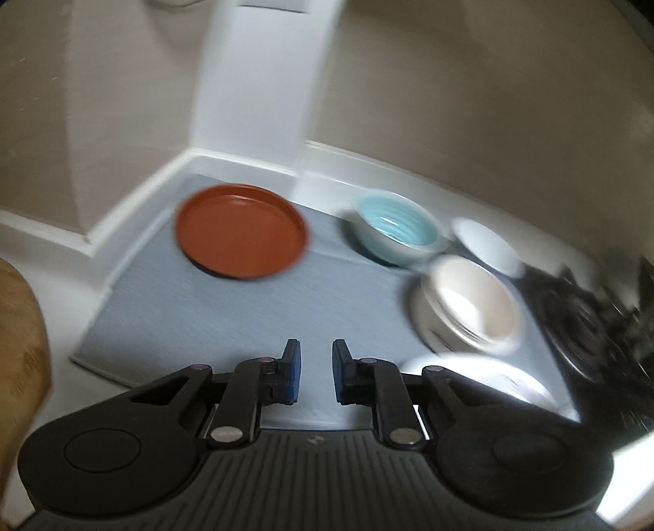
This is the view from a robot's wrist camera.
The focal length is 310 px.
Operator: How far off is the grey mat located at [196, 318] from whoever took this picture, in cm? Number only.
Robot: 23.8
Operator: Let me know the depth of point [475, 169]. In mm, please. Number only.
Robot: 499
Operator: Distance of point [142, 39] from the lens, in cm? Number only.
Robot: 16.9
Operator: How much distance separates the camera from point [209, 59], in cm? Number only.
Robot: 29.1
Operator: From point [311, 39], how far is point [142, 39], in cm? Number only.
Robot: 19.4
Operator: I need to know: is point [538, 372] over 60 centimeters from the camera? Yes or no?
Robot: no
